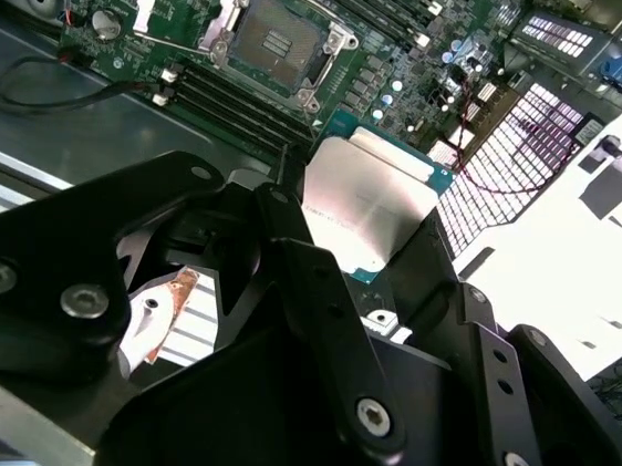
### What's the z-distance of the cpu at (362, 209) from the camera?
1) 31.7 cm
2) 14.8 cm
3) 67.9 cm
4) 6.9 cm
2

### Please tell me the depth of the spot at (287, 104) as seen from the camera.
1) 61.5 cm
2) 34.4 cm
2

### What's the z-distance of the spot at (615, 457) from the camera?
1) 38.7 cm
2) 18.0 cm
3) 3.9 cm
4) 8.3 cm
4

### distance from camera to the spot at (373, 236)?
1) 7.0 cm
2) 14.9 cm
2

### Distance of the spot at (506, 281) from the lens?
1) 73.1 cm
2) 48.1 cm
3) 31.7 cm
2

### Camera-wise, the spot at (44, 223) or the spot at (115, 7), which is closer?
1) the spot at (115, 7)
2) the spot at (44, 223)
2

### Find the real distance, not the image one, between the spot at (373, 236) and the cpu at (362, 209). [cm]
1.0 cm

